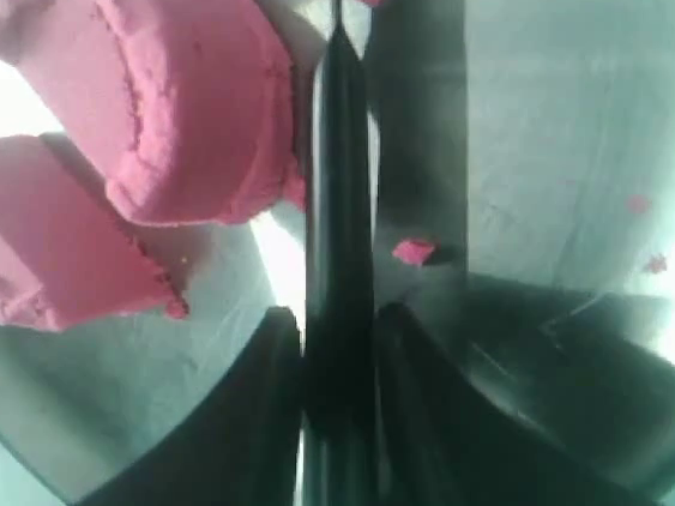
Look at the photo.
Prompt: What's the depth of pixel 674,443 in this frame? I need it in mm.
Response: 112

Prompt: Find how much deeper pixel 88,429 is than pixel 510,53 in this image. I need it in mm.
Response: 65

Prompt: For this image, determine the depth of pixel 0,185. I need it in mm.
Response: 155

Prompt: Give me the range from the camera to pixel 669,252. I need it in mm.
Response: 108

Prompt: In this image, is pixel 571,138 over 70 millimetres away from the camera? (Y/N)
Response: Y

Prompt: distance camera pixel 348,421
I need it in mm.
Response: 111

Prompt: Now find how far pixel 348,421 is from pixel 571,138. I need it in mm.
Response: 67

